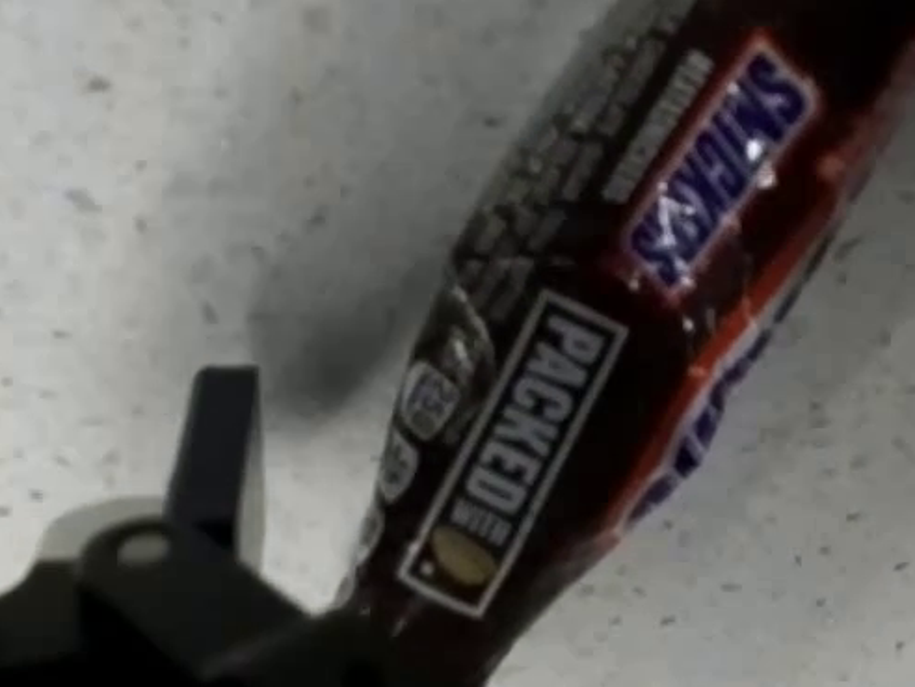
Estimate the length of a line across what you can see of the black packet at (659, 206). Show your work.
True size ≈ 3.1 cm
Opposite edges: (534, 133), (800, 290)
Apparent size = √((800 - 534)² + (290 - 133)²) = 309 px
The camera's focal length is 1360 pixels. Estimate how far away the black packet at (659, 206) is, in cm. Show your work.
Distance = focal length · true size / apparent size = 1360 · 3.1 / 309 = 13.6 cm
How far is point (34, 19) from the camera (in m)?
0.135
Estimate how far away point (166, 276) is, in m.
0.151
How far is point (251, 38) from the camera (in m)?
0.138
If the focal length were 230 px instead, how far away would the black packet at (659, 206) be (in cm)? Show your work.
Distance = focal length · true size / apparent size = 230 · 3.1 / 309 = 2.3 cm
